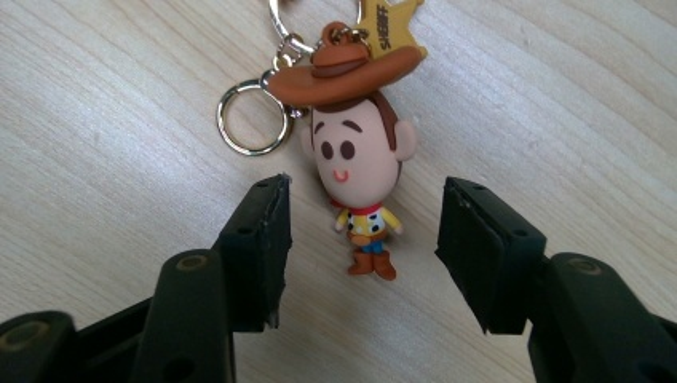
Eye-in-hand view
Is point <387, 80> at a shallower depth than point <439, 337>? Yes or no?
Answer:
yes
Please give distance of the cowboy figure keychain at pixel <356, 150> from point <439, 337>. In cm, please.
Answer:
8.2
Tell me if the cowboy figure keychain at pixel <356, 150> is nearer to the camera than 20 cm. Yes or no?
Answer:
yes
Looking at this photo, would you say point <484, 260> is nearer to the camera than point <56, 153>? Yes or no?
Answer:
yes
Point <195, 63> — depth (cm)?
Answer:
10.9
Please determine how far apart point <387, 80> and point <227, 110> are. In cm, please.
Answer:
5.4
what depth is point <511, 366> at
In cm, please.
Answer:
13.2
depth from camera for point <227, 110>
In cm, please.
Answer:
11.1
